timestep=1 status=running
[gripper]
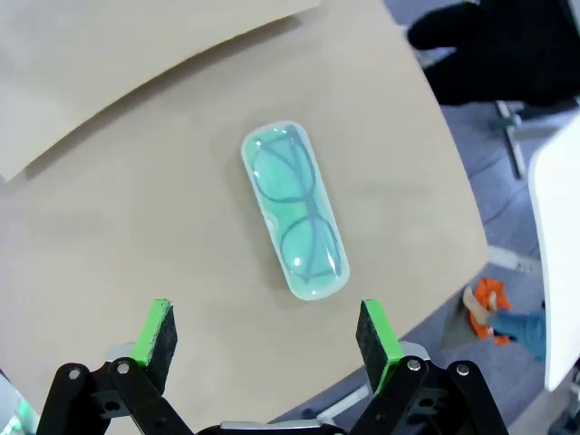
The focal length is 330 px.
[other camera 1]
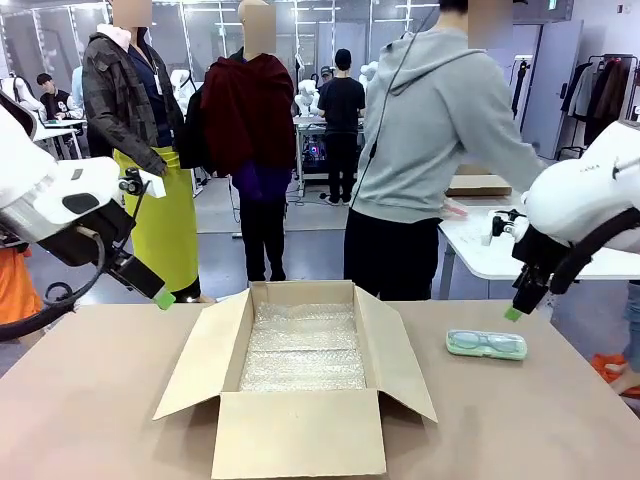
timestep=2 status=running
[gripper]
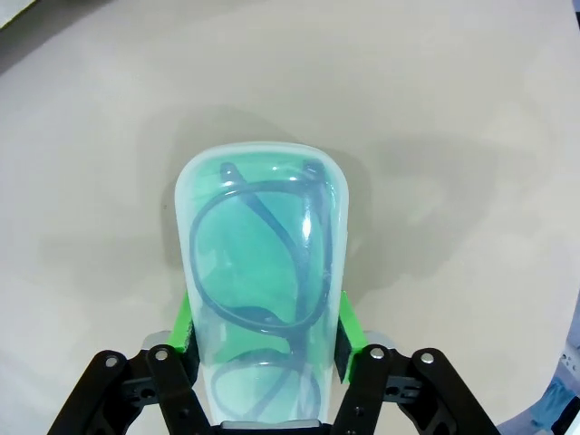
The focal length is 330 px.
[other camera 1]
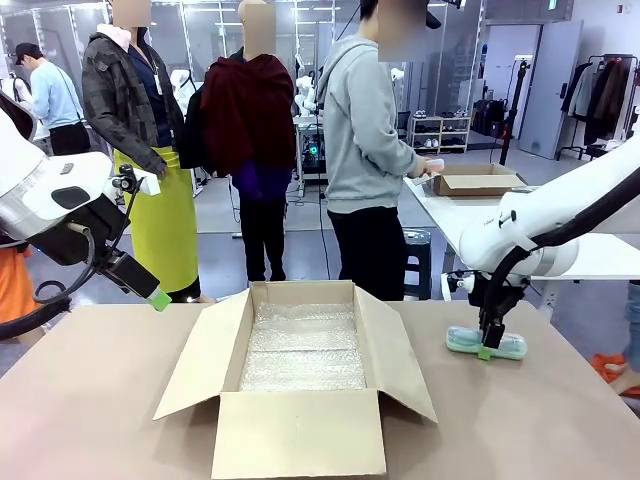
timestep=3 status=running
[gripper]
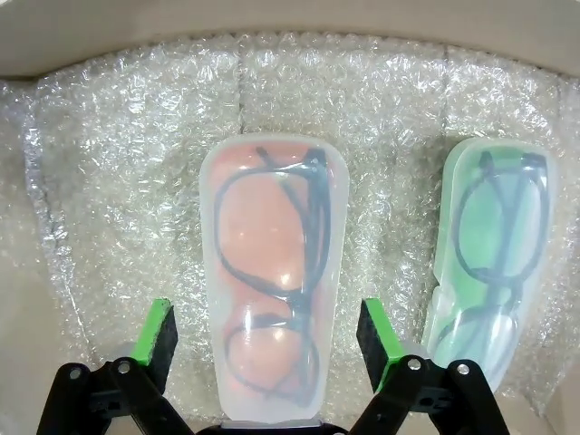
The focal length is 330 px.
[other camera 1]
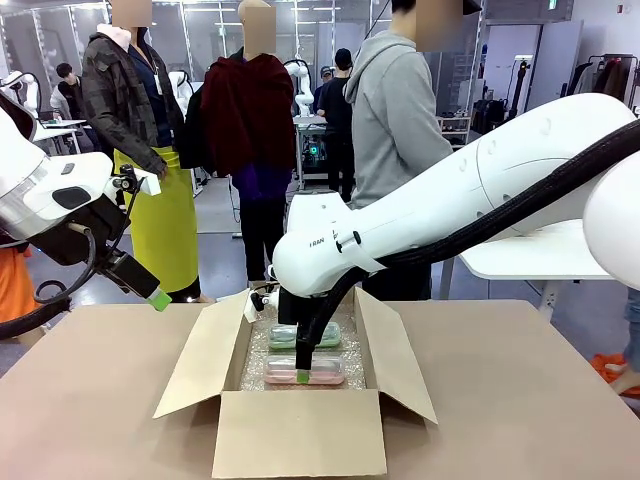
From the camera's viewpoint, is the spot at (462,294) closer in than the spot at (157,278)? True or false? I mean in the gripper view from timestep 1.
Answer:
False
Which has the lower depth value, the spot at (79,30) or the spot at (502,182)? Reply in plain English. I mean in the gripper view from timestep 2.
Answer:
Comparing the spot at (79,30) and the spot at (502,182), the smaller distance from the camera belongs to the spot at (79,30).
